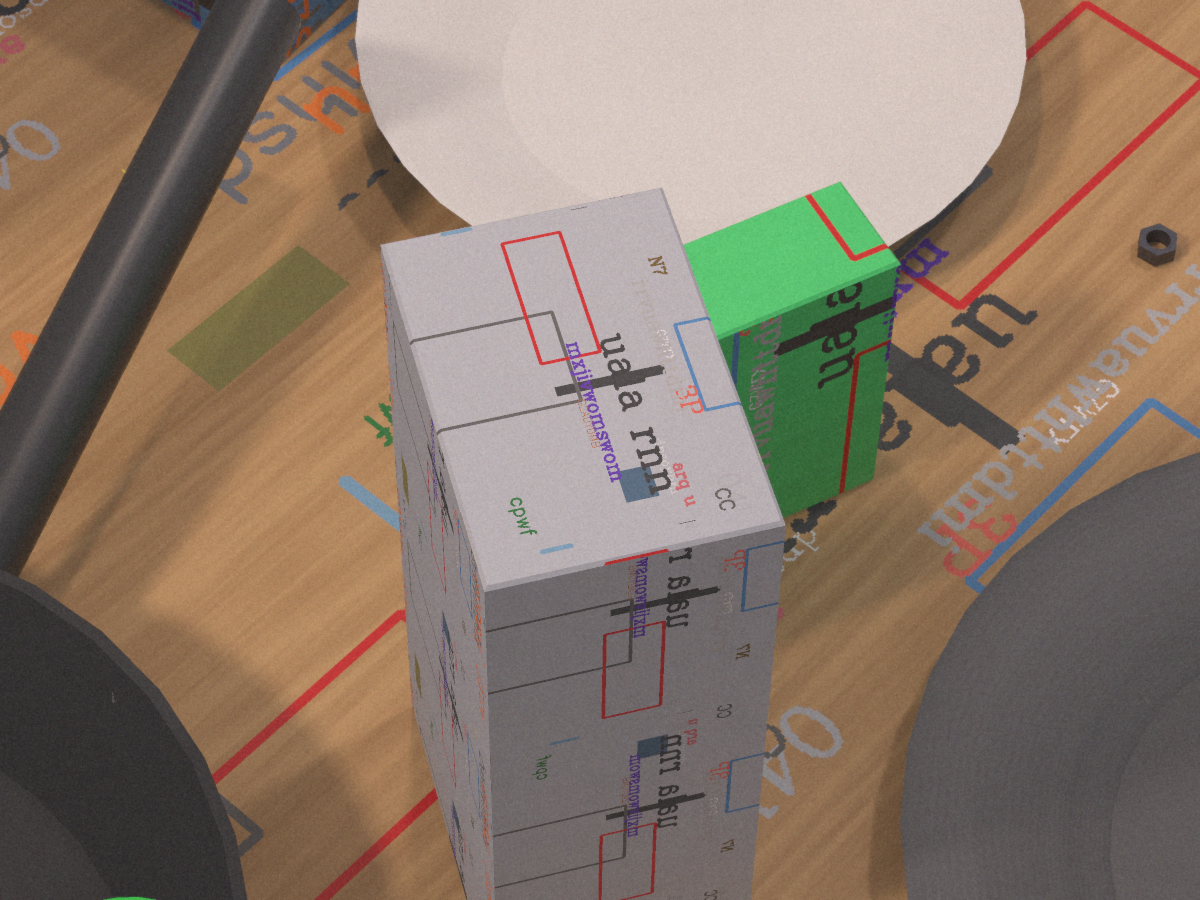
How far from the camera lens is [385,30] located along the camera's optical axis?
3.030 ft

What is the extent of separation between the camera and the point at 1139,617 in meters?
0.828

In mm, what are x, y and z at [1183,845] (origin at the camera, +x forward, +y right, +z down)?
(799, 136, 92)

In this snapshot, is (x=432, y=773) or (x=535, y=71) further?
(x=535, y=71)

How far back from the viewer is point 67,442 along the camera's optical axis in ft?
2.663

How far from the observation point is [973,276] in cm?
90.2

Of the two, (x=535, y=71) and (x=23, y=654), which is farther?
(x=535, y=71)

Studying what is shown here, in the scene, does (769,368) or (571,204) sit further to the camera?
(571,204)

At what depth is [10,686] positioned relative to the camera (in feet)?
2.621

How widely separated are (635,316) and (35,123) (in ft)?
1.023

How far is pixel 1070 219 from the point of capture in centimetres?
91.4

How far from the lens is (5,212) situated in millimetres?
912

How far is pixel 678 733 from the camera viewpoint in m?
0.694

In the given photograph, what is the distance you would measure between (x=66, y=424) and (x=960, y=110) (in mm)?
259

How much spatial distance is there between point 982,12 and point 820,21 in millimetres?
46

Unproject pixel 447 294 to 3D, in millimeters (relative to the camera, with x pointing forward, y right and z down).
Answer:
(673, -30, -31)

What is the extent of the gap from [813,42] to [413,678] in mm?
240
